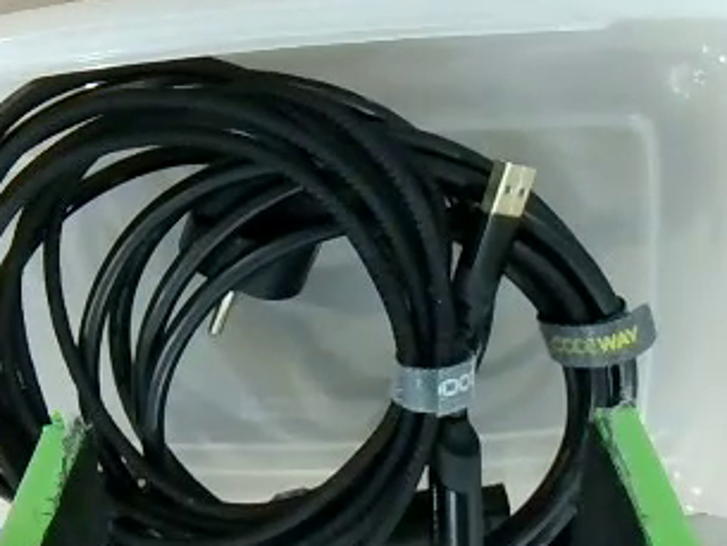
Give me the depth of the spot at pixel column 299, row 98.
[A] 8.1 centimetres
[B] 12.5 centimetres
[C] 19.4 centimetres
[C] 19.4 centimetres
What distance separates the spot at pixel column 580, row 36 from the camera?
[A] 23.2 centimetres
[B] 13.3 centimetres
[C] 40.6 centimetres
[A] 23.2 centimetres
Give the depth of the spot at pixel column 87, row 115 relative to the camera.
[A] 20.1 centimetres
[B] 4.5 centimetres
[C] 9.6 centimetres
[A] 20.1 centimetres
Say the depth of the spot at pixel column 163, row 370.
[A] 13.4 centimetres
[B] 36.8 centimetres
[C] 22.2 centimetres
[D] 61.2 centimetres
[C] 22.2 centimetres
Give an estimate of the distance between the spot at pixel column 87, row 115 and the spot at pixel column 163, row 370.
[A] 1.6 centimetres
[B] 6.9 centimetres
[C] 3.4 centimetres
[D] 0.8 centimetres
[B] 6.9 centimetres
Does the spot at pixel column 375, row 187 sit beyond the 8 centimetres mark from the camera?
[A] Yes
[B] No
[A] Yes
